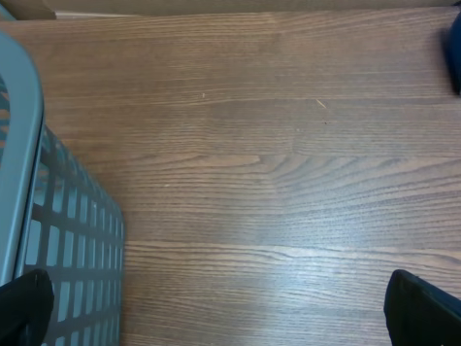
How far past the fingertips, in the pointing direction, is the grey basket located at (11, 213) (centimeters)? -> That'd be 5.5 centimeters.
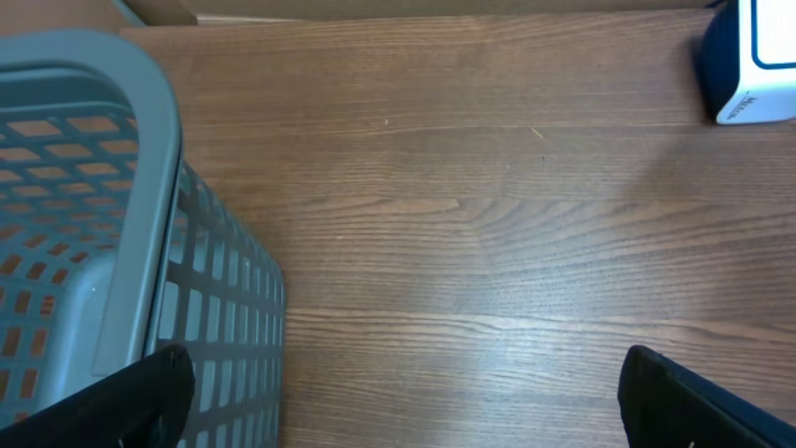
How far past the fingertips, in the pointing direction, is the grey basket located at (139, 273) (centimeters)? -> That'd be 5.5 centimeters.
